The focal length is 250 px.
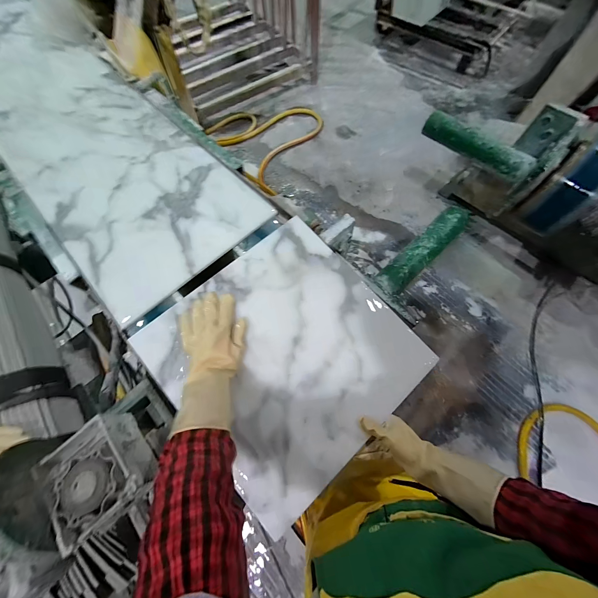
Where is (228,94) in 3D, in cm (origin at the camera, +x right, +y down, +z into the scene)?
(-52.2, -151.2, 186.3)

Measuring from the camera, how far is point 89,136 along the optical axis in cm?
77.2

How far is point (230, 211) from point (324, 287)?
32.7 centimetres

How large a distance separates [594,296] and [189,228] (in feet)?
6.435

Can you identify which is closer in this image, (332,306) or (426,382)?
(332,306)

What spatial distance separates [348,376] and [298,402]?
0.113 meters

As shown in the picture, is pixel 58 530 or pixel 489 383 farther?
pixel 489 383

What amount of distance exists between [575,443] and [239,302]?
5.053 feet

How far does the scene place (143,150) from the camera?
76.0cm

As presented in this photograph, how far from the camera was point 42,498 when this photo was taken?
0.388 m

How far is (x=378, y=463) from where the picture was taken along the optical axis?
23.28 inches

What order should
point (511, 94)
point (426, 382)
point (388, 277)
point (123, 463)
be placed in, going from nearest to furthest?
point (123, 463) → point (388, 277) → point (426, 382) → point (511, 94)

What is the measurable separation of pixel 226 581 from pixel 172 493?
0.303ft

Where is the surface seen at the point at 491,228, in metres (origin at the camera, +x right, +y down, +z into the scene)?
(1.148, -0.420, 1.500)

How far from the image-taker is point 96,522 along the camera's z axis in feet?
1.214

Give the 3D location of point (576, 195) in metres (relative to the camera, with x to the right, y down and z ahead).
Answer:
(0.849, -0.315, 0.769)

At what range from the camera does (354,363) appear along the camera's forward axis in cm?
51.7

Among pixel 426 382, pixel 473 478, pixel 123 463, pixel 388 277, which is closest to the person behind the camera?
pixel 473 478

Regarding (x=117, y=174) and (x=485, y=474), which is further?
(x=117, y=174)

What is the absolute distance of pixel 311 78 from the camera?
78.90 inches

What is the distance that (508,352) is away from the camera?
49.17 inches

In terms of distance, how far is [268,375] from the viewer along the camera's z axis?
1.630 ft

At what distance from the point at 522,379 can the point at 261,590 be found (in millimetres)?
1399
